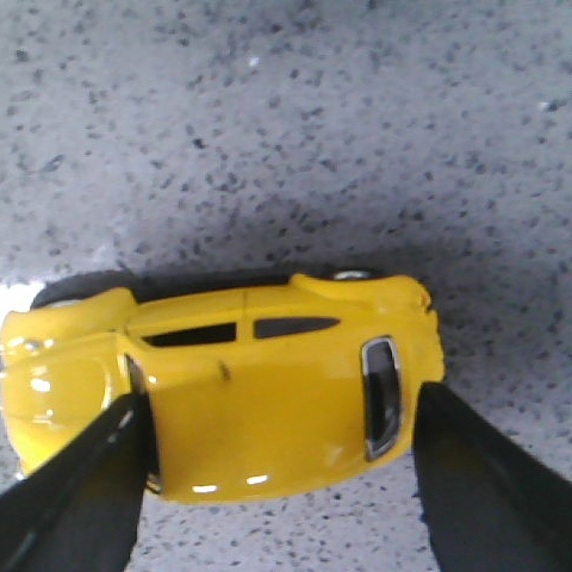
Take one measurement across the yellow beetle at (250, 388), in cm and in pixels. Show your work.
Physical size ≈ 9.1 cm
Edge pixels: (1, 407), (442, 374)
Size in pixels = √((442 - 1)² + (407 - 374)²) = 442 px
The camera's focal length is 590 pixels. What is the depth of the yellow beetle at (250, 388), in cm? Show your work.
Distance = focal length · physical size / size in pixels = 590 · 9.1 / 442 = 12.1 cm
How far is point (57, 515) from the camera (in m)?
0.07
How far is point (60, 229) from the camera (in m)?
0.14
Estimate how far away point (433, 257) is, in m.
0.15
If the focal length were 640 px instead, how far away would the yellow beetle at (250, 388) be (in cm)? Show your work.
Distance = focal length · physical size / size in pixels = 640 · 9.1 / 442 = 13.2 cm
